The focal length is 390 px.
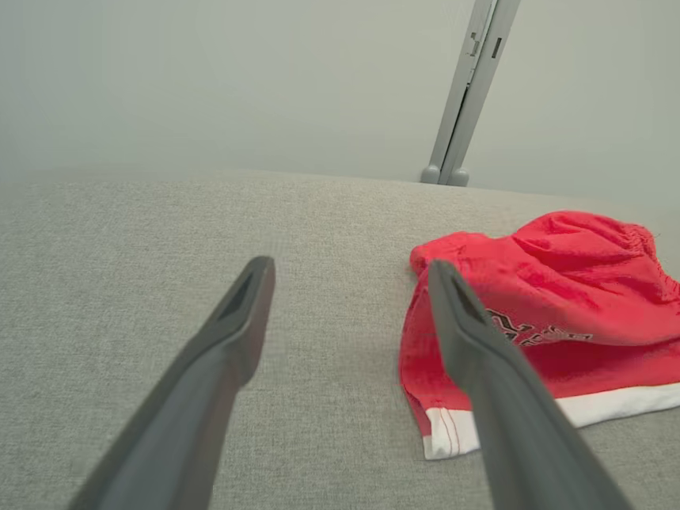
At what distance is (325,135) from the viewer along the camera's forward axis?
30.84 inches

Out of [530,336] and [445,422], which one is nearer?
[445,422]

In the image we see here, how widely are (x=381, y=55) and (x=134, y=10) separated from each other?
0.429 metres

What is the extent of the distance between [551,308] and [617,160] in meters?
0.810

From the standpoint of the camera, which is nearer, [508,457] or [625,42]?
[508,457]

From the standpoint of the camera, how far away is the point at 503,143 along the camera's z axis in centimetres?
81.8

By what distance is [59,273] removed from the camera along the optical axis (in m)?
0.282

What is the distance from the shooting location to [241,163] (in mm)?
805

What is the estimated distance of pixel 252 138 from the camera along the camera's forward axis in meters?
0.777

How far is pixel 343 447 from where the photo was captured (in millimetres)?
212

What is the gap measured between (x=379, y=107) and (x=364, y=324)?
0.592 metres

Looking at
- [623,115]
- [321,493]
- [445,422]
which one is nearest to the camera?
[321,493]

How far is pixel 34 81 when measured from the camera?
0.680 m

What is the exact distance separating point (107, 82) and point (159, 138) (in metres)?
0.128

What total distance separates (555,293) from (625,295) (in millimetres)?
71

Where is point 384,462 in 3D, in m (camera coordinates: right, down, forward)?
(0.024, 0.113, 0.208)

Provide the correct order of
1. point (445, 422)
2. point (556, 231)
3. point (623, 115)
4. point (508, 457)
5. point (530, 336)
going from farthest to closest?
point (623, 115), point (556, 231), point (530, 336), point (445, 422), point (508, 457)

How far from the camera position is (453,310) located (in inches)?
3.46

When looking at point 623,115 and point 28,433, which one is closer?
point 28,433

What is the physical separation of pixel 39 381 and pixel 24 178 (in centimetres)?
29.0

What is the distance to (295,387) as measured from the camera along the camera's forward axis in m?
0.233

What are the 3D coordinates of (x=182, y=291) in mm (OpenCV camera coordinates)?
(-115, 26, 280)

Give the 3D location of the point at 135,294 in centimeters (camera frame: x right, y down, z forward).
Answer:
(-14.6, 2.8, 27.4)
